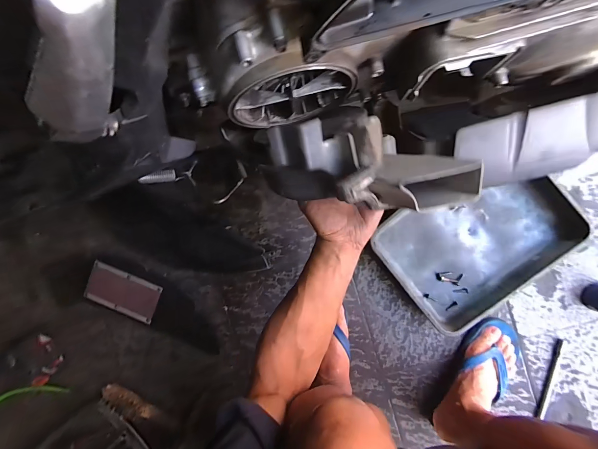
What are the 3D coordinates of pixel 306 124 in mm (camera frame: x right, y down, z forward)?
(6, -83, 240)

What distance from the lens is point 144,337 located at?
2.274ft

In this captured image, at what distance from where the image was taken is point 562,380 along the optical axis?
1.987ft

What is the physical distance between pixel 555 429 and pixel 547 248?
0.40 m

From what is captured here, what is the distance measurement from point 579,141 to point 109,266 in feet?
2.68

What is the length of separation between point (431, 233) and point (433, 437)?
17.48 inches

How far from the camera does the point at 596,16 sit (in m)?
0.23

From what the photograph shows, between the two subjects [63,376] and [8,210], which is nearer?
[8,210]

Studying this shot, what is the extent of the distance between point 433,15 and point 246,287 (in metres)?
0.58

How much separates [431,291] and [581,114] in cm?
43.1

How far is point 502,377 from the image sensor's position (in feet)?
1.87

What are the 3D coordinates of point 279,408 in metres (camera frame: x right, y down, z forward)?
(-0.023, 0.216, 0.338)

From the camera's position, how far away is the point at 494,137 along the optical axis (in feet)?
0.91

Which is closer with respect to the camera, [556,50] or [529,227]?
[556,50]

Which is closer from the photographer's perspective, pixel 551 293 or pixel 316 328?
pixel 316 328

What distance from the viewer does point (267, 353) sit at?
392mm

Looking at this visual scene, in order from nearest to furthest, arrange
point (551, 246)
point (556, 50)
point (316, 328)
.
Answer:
point (556, 50) → point (316, 328) → point (551, 246)

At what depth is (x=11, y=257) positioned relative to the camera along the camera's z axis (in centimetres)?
64.5

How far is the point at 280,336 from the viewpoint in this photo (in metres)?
0.39

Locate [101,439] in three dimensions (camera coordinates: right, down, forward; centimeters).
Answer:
(-45.3, 49.3, 66.1)

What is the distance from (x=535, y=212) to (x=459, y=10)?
564mm

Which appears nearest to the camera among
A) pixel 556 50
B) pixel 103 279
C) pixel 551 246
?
pixel 556 50

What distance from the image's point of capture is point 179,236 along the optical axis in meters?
0.63
